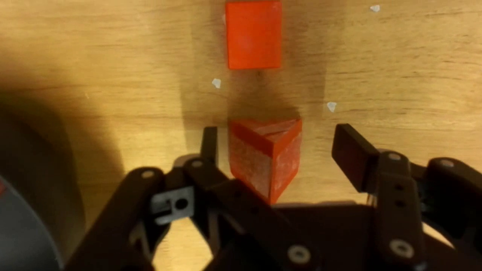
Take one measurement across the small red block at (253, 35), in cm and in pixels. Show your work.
True span ~ 3.0 cm
Endpoints: (225, 35), (281, 35)
Span in pixels = 281 - 225 = 56 px
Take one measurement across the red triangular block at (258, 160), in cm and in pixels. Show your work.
True span ~ 4.4 cm
Endpoints: (228, 161), (299, 160)
Span in pixels = sqrt((299 - 228)**2 + (161 - 160)**2) = 71 px
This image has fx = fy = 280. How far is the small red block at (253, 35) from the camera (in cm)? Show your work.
Distance = focal length * true span / span in pixels = 280 * 3.0 / 56 = 15.0 cm
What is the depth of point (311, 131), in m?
0.182
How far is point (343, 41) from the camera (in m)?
0.164
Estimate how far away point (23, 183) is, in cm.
13.0
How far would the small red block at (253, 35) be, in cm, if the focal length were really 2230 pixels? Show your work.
Distance = focal length * true span / span in pixels = 2230 * 3.0 / 56 = 119.5 cm
